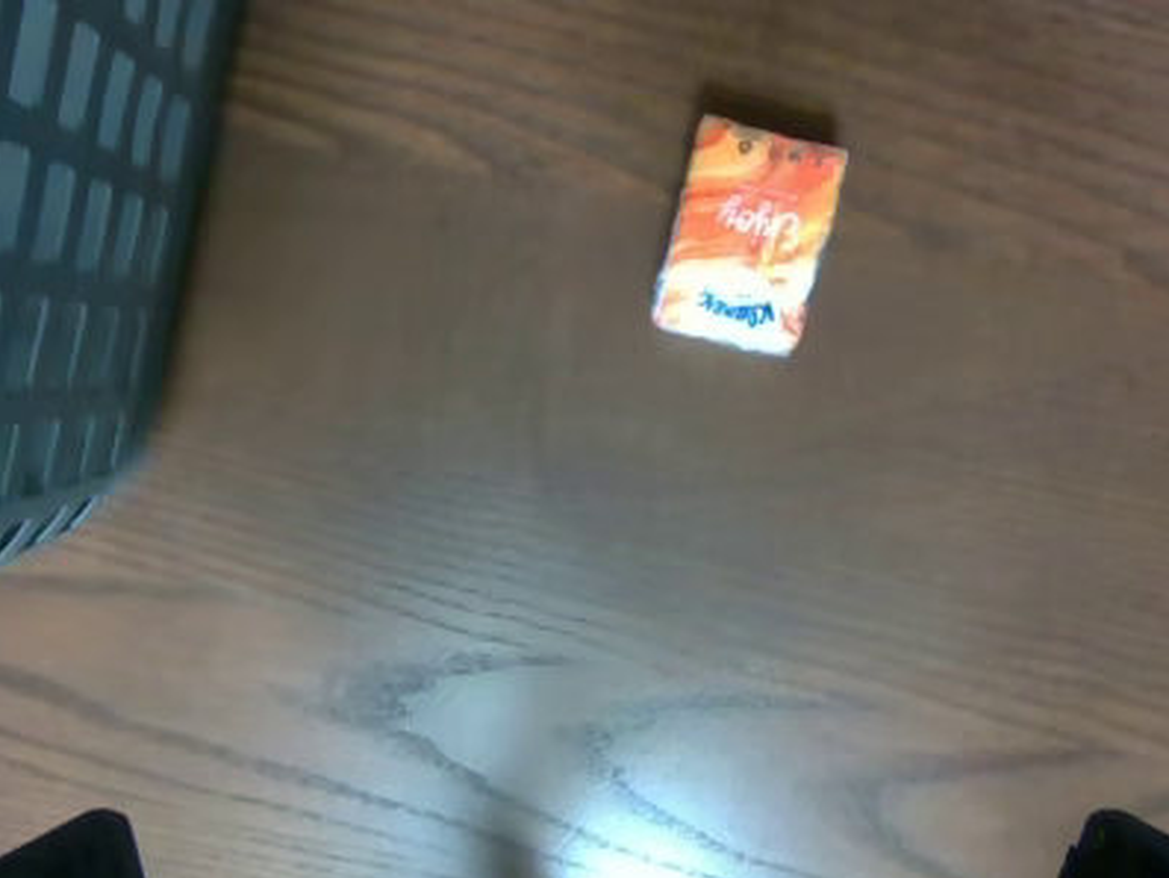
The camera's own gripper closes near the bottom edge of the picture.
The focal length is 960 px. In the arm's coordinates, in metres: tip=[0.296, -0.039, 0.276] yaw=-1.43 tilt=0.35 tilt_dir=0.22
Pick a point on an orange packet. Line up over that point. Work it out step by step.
Orange packet: pixel (758, 195)
Where the gripper would land: (610, 538)
Gap right in the picture: about 0.050 m
Gap up in the picture: about 0.125 m
Picture right, in the arm's axes = (cos(yaw), sin(yaw)) = (cos(-1.43), sin(-1.43)) = (0.140, -0.990)
Picture up, in the arm's axes = (-sin(yaw), cos(yaw)) = (0.990, 0.140)
Move = gap right * picture right + gap up * picture up = 0.050 * (0.140, -0.990) + 0.125 * (0.990, 0.140) = (0.131, -0.032) m
Target = tip + move = (0.296, -0.039) + (0.131, -0.032) = (0.427, -0.071) m
Length of the move = sqrt(0.131^2 + (-0.032)^2) = 0.135 m
Lined up already (within 0.02 m)? 0.135 >= 0.02, so no
